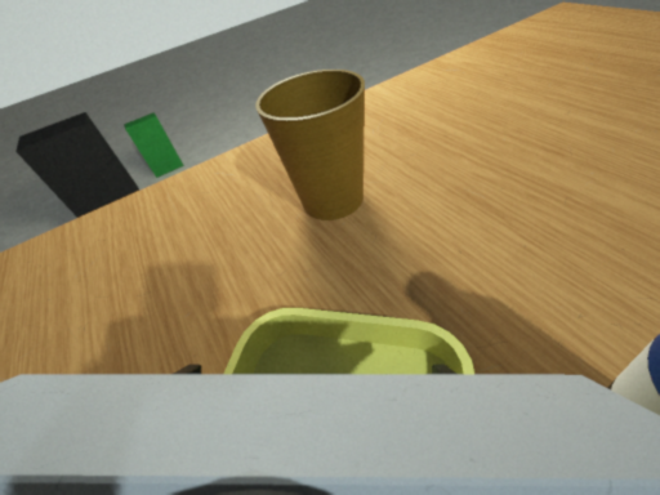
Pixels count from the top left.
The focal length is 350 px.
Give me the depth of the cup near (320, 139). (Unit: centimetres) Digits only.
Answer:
27.1
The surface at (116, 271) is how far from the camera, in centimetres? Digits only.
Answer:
35.0
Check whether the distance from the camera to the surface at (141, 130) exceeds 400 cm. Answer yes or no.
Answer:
No.
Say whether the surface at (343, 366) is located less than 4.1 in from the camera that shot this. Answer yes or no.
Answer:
No.
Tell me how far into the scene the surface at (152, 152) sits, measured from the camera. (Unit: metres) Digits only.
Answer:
1.808
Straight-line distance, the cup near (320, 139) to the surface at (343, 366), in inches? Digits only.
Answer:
6.6
